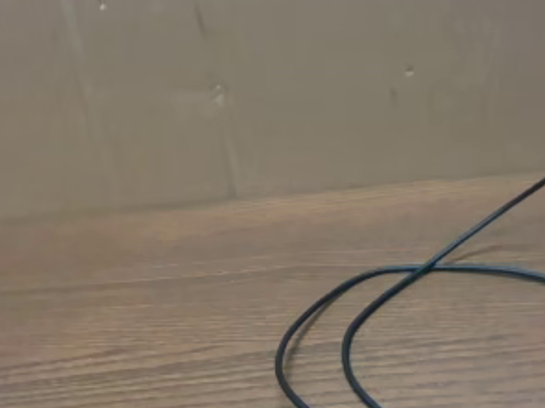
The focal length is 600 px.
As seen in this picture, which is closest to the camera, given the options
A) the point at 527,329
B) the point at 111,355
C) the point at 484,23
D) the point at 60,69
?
the point at 527,329

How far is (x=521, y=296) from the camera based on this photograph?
0.42 meters

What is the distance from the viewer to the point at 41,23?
621 mm

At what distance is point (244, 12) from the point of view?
0.58 metres

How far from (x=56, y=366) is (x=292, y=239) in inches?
9.10

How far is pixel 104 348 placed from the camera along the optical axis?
0.45 m

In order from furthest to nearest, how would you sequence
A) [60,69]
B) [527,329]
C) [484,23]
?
[60,69], [484,23], [527,329]

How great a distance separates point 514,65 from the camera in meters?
0.56

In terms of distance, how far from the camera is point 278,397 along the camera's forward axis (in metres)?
0.37

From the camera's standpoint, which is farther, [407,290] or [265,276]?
[265,276]

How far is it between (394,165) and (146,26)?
0.29m

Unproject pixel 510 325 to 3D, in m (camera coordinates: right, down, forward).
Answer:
(0.157, 0.080, 0.395)

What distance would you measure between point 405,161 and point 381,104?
0.07 meters

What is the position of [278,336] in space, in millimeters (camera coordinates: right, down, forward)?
(4, 95, 427)

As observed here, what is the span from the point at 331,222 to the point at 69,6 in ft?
1.13

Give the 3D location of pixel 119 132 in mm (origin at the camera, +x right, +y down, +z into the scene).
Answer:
(-168, -79, 657)

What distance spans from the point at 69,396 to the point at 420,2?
1.460ft

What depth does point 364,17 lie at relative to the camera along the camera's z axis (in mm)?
568

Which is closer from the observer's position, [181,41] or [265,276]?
[265,276]

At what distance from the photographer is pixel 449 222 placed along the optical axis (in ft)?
1.75

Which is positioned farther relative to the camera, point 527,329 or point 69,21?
point 69,21

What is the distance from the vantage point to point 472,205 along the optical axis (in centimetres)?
55.7

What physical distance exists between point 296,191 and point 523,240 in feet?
0.81
